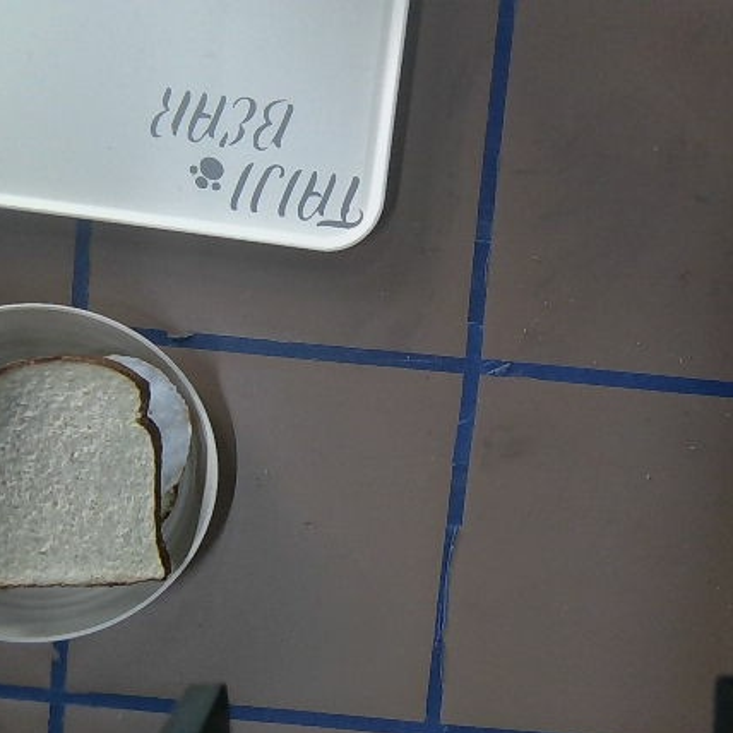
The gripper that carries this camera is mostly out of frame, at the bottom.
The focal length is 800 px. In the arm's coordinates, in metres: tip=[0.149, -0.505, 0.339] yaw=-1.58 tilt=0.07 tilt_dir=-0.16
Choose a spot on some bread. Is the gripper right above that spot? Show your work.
Bread: pixel (67, 444)
Spot straight below the gripper: (427, 485)
Gap right in the image ≈ -0.211 m
Gap up in the image ≈ 0.033 m
Image right, in the arm's axes = (cos(yaw), sin(yaw)) = (cos(-1.58), sin(-1.58)) = (-0.009, -1.000)
Image up, in the arm's axes = (-sin(yaw), cos(yaw)) = (1.000, -0.009)
Move = gap right * image right + gap up * image up = -0.211 * (-0.009, -1.000) + 0.033 * (1.000, -0.009) = (0.035, 0.211) m
New position = tip + move = (0.149, -0.505) + (0.035, 0.211) = (0.184, -0.294) m
Distance to move = sqrt(0.035^2 + 0.211^2) = 0.214 m
Lined up (within 0.02 m)? 0.214 >= 0.02, so no
